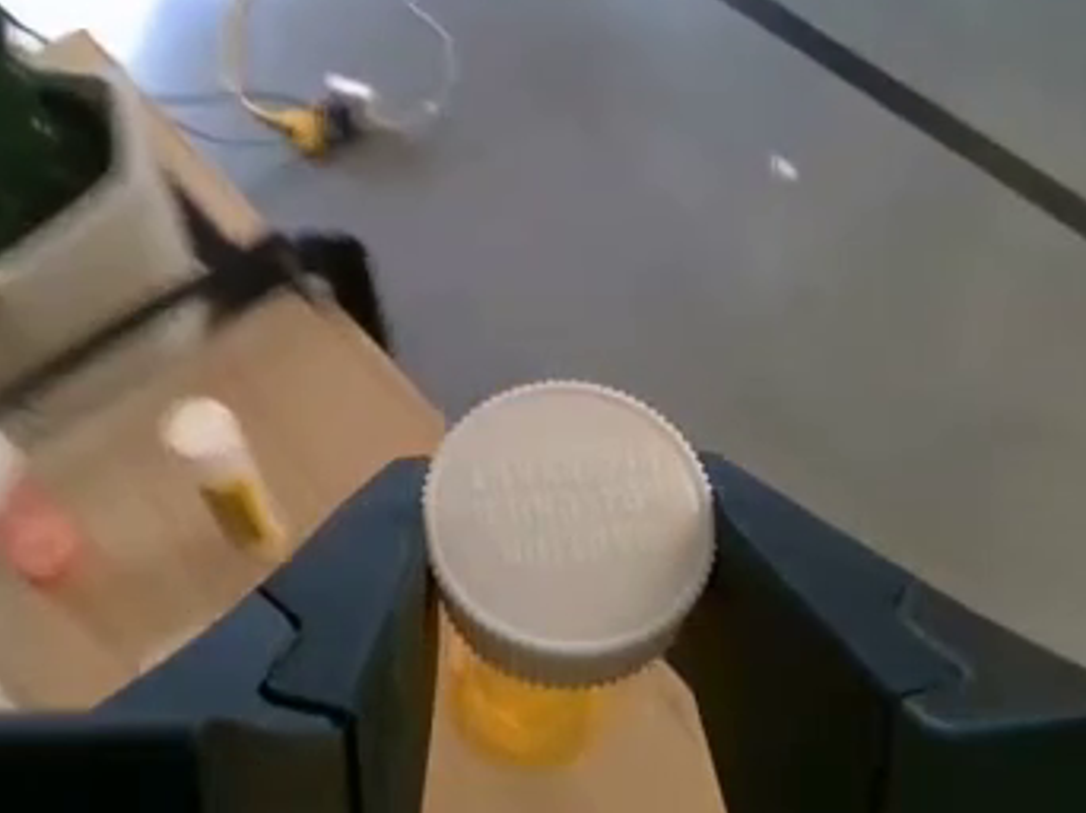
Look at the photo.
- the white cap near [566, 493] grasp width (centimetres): 2.5
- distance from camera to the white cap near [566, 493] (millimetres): 90
